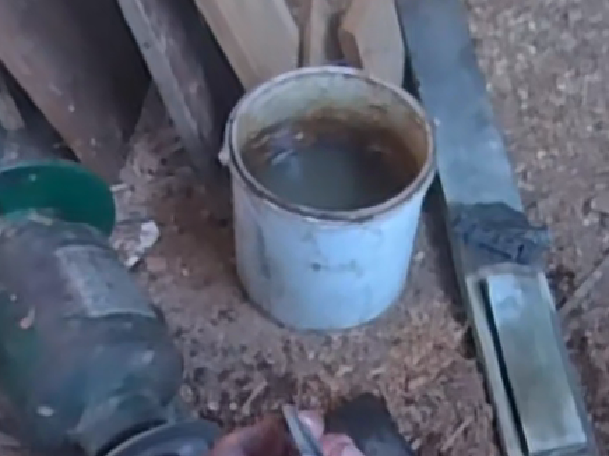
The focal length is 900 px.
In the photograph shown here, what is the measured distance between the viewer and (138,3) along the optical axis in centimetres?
80.2

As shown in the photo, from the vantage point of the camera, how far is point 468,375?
813mm

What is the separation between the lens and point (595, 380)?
827mm

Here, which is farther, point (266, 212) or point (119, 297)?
point (266, 212)

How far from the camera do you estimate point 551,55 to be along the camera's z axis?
3.610 ft

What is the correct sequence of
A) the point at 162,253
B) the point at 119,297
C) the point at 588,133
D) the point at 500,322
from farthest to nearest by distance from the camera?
1. the point at 588,133
2. the point at 162,253
3. the point at 500,322
4. the point at 119,297

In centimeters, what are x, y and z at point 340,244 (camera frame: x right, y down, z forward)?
(3.4, 1.6, 86.0)

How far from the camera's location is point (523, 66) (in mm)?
1089

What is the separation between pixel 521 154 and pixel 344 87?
0.271 metres

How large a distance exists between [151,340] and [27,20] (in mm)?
378

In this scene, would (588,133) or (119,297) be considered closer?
(119,297)

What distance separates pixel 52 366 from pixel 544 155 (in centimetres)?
60.6

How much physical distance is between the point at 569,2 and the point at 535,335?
1.789 feet

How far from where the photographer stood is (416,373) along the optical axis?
2.714 ft

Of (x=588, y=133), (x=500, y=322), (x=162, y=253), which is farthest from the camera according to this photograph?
(x=588, y=133)

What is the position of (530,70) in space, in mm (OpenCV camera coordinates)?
(272, -190, 1088)

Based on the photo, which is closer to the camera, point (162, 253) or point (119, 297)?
point (119, 297)

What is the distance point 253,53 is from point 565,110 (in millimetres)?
397

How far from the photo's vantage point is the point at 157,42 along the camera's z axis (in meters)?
0.830

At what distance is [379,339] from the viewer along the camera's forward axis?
33.69 inches

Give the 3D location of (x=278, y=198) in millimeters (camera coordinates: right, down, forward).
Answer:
(-24, -27, 840)

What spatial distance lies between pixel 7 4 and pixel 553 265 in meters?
0.581

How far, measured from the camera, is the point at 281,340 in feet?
2.800
